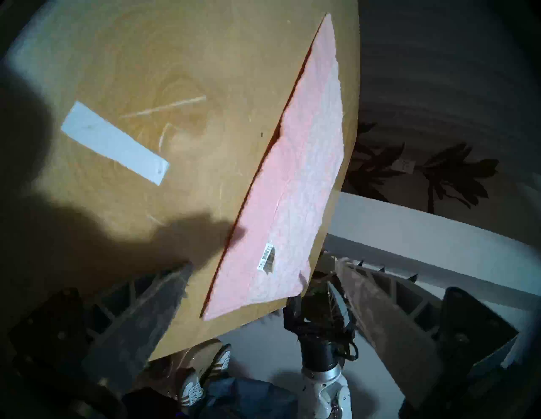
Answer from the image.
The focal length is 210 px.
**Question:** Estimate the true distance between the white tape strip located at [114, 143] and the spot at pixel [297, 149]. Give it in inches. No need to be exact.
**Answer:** They're about 7 in apart.

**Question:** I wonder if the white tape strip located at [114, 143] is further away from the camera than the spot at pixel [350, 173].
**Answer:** Nope

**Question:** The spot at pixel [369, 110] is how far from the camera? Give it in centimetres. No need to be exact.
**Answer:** Close to 119 cm.

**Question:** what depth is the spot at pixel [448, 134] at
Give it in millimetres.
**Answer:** Roughly 1066 mm from the viewpoint.

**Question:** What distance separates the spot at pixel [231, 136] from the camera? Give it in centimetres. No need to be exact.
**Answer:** Maybe 12 cm.

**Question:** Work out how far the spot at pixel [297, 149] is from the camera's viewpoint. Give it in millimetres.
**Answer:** Looks like 211 mm.

